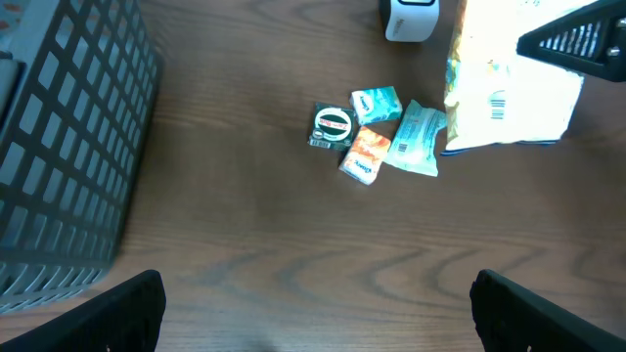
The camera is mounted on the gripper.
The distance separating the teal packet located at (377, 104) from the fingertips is 44 cm.
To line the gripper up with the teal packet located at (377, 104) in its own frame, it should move 10 cm right and 4 cm down.
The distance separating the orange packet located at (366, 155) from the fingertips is 38 cm.
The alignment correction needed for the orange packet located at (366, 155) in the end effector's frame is 7 cm right and 10 cm down.
